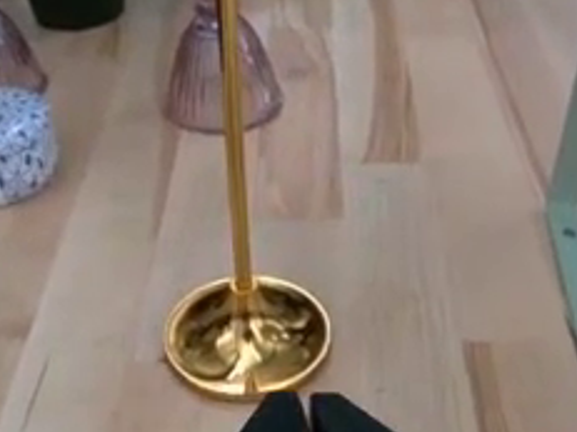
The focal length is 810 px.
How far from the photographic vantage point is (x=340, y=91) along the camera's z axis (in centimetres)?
49.5

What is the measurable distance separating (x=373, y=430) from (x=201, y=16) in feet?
1.26

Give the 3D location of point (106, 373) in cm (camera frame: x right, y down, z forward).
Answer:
(-7.2, 6.2, 31.5)

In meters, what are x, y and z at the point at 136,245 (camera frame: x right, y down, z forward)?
(-0.071, 0.014, 0.379)

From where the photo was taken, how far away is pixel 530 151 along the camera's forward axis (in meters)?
0.44

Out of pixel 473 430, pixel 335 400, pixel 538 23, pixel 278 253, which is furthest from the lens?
pixel 538 23

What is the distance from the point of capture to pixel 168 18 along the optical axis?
0.59m

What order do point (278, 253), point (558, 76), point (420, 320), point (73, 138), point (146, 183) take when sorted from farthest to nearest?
1. point (558, 76)
2. point (73, 138)
3. point (146, 183)
4. point (278, 253)
5. point (420, 320)

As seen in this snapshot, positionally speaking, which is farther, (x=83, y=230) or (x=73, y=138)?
(x=73, y=138)

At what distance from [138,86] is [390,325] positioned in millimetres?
251

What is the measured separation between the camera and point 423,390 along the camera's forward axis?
0.30m

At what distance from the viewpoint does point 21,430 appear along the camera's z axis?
29.2cm

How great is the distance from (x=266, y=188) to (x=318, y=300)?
0.291 ft

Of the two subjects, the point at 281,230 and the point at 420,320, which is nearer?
the point at 420,320

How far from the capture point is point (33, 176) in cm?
40.4

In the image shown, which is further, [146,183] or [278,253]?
[146,183]

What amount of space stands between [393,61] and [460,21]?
0.07 metres

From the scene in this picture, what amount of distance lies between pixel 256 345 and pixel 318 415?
22.1 cm

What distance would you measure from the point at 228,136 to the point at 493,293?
5.66 inches

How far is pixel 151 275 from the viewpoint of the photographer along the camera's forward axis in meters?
0.36

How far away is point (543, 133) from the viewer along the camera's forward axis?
450 millimetres

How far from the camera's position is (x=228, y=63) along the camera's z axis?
25.2 centimetres

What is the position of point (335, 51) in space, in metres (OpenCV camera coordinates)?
(0.029, -0.103, 0.535)
